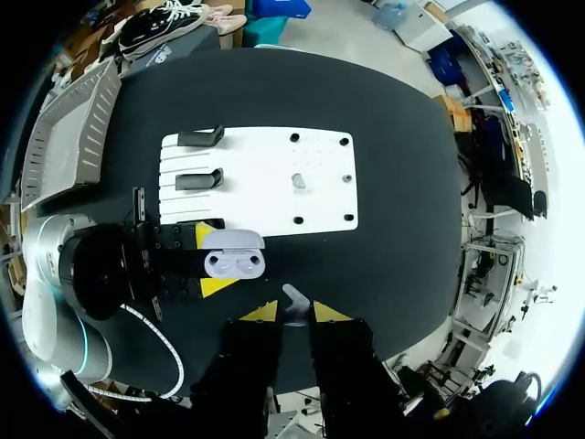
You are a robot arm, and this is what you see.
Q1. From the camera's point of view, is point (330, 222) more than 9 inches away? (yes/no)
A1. yes

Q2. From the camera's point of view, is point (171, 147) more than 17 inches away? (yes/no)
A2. no

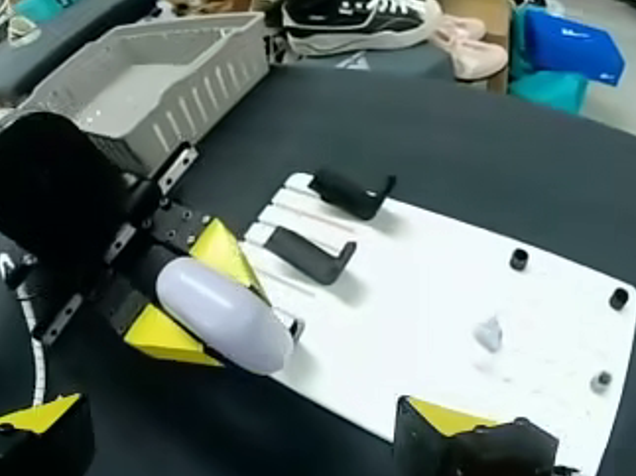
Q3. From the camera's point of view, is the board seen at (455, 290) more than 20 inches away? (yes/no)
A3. no

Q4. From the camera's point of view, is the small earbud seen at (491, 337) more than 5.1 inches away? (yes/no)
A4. yes

